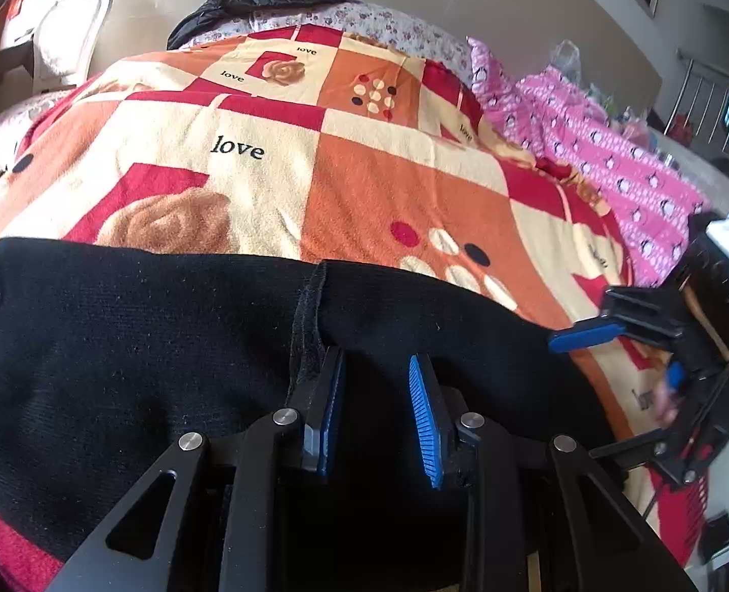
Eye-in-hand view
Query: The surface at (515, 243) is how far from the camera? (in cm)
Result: 32.6 cm.
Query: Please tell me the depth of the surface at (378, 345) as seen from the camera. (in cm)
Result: 12.8 cm.
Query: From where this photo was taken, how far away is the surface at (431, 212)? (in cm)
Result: 30.1 cm.
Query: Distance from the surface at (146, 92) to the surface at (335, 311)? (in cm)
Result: 39.4 cm.
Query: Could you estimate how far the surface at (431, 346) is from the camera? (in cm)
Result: 13.3 cm.
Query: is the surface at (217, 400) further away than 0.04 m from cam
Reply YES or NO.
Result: YES.
